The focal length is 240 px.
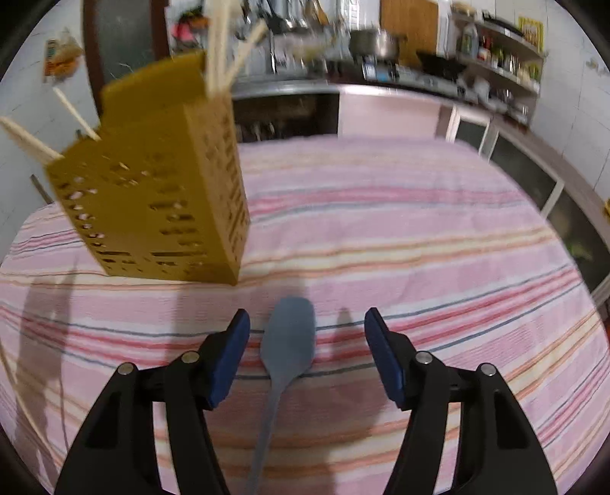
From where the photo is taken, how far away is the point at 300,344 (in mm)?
137

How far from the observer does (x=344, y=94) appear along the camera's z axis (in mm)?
754

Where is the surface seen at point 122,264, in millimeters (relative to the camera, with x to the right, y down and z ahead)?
(-160, 13, 159)

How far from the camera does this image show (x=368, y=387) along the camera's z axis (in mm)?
118

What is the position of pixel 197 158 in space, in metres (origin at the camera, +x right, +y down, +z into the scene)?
(-0.053, -0.045, 0.100)

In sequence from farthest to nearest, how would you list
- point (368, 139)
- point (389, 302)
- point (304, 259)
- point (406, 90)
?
point (406, 90)
point (368, 139)
point (304, 259)
point (389, 302)

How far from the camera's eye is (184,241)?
0.459 feet

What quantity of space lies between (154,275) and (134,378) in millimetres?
132

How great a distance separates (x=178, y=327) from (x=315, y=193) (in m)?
0.17

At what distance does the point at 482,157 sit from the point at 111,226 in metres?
0.52

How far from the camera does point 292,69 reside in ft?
3.31

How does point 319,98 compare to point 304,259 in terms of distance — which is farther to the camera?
point 319,98

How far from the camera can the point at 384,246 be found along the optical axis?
18.6 cm

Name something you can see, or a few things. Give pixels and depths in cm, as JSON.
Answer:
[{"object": "grey spatula", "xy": [289, 335], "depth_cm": 14.0}]

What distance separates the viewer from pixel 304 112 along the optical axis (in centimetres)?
86.8

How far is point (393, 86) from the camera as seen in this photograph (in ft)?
2.50

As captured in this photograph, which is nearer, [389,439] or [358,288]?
[389,439]

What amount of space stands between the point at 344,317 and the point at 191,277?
0.12 m
